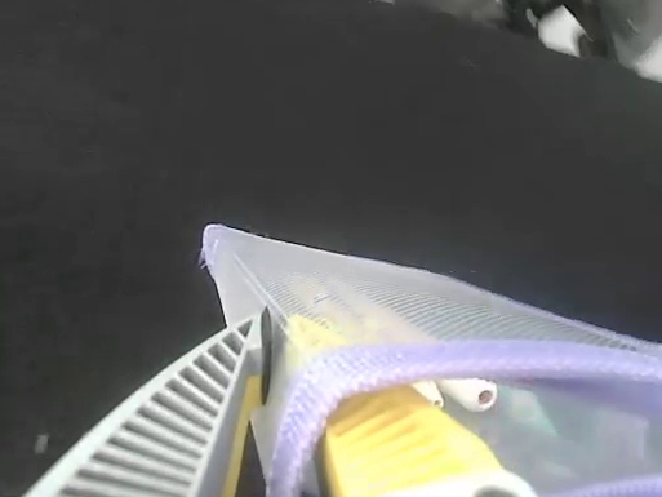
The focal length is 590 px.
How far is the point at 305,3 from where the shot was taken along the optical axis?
381mm

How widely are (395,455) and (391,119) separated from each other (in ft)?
0.982

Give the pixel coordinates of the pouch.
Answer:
(451, 323)

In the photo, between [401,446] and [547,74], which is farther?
[547,74]

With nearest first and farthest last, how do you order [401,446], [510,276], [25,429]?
[401,446], [25,429], [510,276]

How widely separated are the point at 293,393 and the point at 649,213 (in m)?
0.351

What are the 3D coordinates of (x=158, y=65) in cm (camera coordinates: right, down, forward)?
(-10.4, -11.0, 34.9)

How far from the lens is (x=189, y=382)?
0.109m

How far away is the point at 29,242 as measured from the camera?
29.8 cm

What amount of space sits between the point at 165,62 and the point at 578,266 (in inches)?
10.96

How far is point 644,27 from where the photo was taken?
1180 mm

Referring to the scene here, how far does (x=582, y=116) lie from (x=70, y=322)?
0.340 metres

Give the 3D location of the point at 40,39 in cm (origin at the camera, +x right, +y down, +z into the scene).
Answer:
(-17.0, -12.2, 34.1)

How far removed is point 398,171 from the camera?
355 millimetres

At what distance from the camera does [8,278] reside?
0.950ft

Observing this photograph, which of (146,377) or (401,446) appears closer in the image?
(401,446)

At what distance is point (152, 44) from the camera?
0.353 m

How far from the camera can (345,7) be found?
385mm
